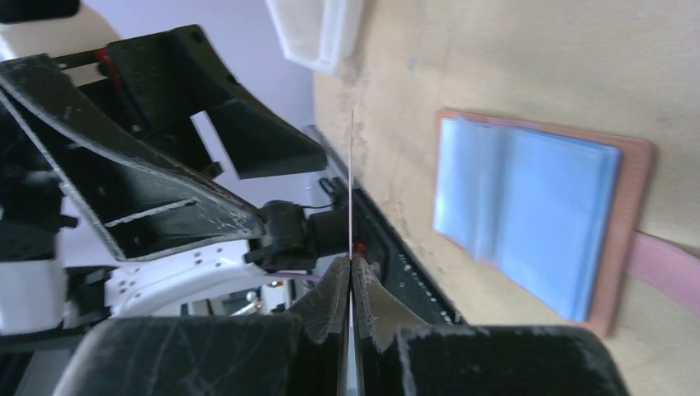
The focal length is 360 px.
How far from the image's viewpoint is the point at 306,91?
2.258 ft

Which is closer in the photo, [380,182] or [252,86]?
[380,182]

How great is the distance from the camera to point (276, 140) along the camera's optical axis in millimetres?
219

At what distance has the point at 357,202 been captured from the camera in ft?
1.63

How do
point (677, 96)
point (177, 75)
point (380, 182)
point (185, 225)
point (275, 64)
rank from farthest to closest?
1. point (275, 64)
2. point (380, 182)
3. point (177, 75)
4. point (185, 225)
5. point (677, 96)

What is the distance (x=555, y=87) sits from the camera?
187 mm

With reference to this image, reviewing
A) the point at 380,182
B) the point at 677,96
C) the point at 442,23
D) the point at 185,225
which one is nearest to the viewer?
the point at 677,96

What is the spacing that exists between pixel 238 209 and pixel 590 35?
0.594ft

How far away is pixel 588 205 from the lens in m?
0.17

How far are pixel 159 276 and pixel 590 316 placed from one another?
44.9 cm

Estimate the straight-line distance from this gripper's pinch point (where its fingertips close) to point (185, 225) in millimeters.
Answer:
89

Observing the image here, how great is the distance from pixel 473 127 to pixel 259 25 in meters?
0.49

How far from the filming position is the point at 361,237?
1.603 ft

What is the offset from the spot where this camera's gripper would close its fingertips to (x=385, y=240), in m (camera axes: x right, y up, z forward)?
(0.037, -0.019, 0.287)

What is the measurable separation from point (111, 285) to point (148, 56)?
35.9cm

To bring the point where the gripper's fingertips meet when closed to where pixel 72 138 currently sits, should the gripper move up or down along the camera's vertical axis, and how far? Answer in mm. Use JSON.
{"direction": "up", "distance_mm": 54}

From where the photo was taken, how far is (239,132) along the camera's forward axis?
8.87 inches

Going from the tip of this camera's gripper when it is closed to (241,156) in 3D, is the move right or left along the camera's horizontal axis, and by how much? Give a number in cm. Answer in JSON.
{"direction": "left", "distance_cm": 7.4}

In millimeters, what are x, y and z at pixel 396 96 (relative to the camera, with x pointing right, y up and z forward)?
(39, 104, 352)

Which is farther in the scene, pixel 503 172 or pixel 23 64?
pixel 503 172

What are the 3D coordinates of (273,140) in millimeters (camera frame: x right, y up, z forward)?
(-51, 38, 220)

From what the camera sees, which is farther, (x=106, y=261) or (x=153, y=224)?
(x=106, y=261)

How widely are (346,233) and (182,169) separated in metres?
0.33

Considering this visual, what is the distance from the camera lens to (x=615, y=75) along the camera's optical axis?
157mm

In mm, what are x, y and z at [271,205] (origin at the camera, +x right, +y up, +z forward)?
(-112, -3, 469)

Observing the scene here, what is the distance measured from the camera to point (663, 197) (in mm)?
148

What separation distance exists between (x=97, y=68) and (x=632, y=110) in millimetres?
260
